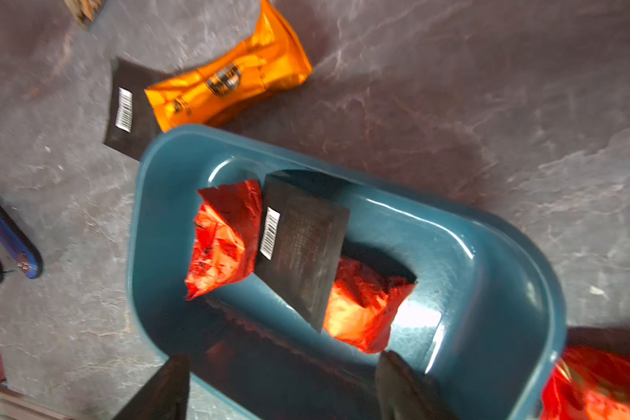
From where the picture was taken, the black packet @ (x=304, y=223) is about eighteen centimetres away.
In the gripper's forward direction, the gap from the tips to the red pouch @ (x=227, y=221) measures ten centimetres.
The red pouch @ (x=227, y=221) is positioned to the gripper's left.
